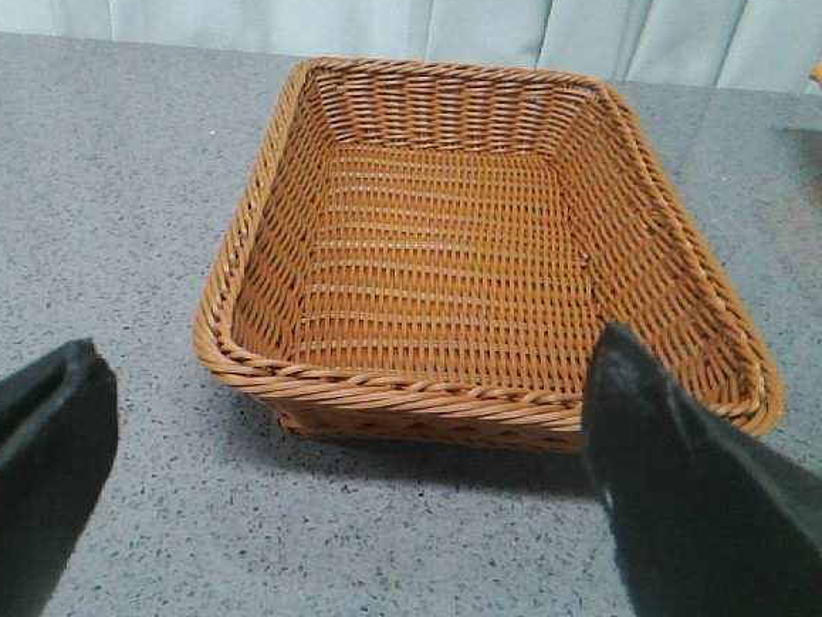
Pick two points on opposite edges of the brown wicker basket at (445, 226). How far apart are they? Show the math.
Actual span ~ 24.2 cm
Edge pixels: (225, 241), (721, 271)
Apparent span = sqrt((721 - 225)**2 + (271 - 241)**2) = 497 px
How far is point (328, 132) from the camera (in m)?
0.526
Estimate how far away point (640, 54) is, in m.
0.709
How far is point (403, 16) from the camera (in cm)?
69.4
